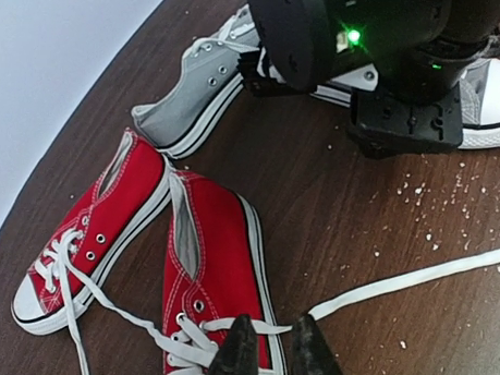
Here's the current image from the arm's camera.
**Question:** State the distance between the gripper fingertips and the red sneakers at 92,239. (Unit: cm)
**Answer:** roughly 27.9 centimeters

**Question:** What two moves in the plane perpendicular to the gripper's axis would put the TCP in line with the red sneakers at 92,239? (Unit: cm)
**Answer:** left: 17.1 centimeters, then down: 12.7 centimeters

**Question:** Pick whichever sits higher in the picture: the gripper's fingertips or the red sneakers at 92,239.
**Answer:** the red sneakers at 92,239

